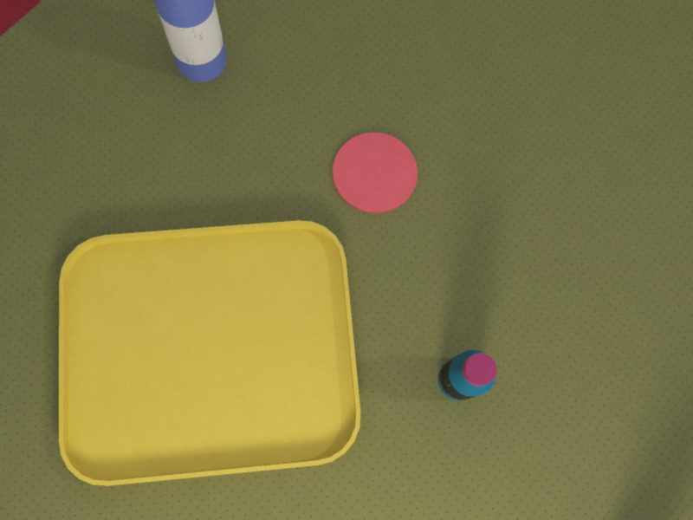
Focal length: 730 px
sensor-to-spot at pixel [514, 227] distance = 0.840 meters.
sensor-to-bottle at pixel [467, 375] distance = 0.684 meters.
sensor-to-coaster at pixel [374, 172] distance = 0.845 meters.
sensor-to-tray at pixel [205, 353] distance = 0.785 meters.
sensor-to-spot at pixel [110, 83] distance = 0.862 meters.
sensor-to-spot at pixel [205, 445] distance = 0.761 meters.
